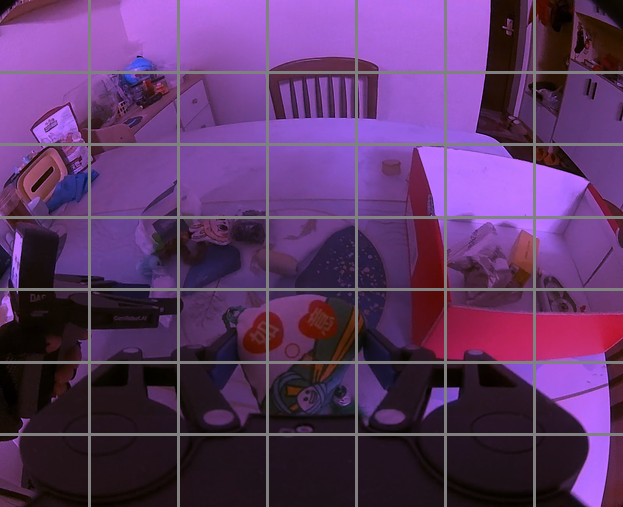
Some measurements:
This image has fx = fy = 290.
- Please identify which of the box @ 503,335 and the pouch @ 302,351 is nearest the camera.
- The pouch
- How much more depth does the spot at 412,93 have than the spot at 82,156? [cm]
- 42.4 centimetres
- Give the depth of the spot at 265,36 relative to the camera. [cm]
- 93.2 centimetres
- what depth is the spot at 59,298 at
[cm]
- 17.2 centimetres
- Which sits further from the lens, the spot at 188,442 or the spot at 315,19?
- The spot at 315,19
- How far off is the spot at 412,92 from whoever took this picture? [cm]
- 106.0 centimetres
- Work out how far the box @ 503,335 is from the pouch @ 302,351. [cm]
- 17.4 centimetres
